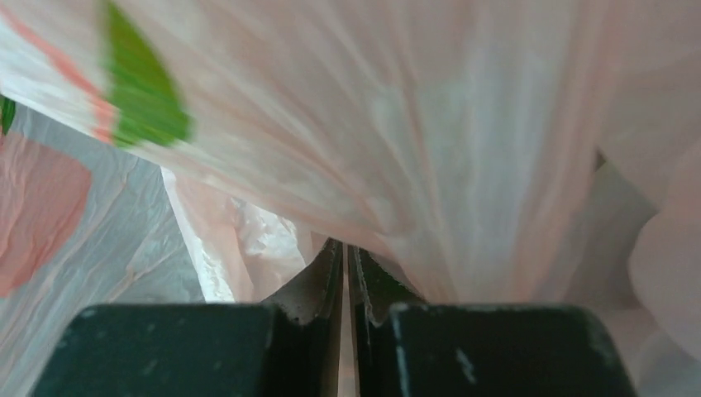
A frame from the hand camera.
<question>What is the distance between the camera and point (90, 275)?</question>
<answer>Depth: 21.3 centimeters.</answer>
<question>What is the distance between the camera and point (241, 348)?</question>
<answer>Depth: 3.1 centimeters.</answer>
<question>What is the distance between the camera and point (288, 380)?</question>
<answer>Depth: 4.2 centimeters.</answer>
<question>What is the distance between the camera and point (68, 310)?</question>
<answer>Depth: 22.2 centimeters.</answer>
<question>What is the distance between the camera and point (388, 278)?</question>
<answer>Depth: 9.5 centimeters.</answer>
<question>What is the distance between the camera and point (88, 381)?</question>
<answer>Depth: 3.0 centimeters.</answer>
